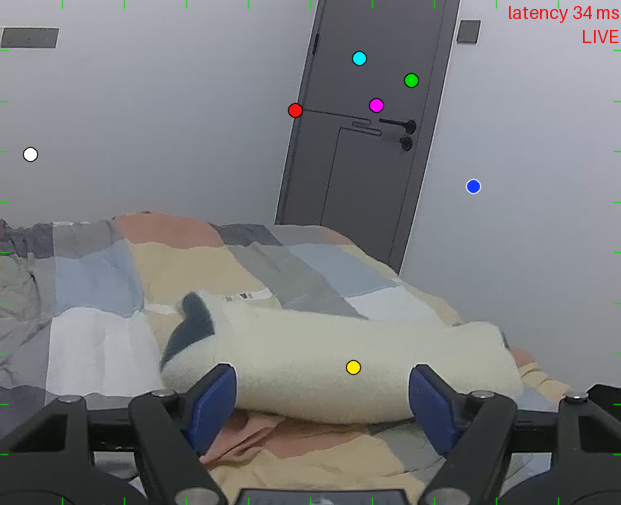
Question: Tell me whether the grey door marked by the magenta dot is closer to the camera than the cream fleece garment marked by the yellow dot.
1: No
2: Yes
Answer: 1

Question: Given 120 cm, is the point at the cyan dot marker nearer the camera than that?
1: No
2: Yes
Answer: 1

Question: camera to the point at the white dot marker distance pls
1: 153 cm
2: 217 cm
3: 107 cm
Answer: 1

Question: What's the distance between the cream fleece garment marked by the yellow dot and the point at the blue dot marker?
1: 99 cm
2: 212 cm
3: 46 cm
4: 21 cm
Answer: 1

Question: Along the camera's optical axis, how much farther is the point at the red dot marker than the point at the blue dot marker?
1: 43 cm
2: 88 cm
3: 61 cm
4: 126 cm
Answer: 2

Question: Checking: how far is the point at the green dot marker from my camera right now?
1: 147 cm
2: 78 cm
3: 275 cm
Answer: 1

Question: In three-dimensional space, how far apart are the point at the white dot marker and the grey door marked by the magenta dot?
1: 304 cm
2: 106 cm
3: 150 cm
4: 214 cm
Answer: 3

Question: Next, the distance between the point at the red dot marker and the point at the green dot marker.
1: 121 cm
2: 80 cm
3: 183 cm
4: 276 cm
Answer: 2

